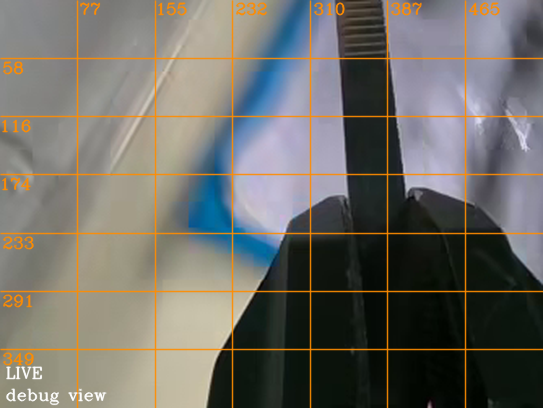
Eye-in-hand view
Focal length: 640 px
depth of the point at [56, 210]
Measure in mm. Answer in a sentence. The distance between the lens and the point at [56, 210] is 205 millimetres.
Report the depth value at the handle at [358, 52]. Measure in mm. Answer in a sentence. The distance between the lens and the handle at [358, 52] is 109 millimetres.
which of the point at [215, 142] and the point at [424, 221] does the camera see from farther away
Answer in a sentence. Ranking the point at [215, 142] and the point at [424, 221] by depth, the farther comes out as the point at [215, 142].
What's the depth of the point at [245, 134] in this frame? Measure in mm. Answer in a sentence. The point at [245, 134] has a depth from the camera of 212 millimetres.
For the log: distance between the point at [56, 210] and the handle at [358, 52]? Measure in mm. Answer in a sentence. The distance of the point at [56, 210] from the handle at [358, 52] is about 129 millimetres.
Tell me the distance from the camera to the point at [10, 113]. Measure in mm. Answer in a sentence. In this image, the depth of the point at [10, 113] is roughly 223 millimetres.
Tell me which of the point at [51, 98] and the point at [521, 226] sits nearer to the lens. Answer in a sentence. Checking the point at [51, 98] against the point at [521, 226], the one with less depth is the point at [521, 226].
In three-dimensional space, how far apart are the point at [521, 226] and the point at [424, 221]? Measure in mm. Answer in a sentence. The Euclidean distance from the point at [521, 226] to the point at [424, 221] measures 123 millimetres.
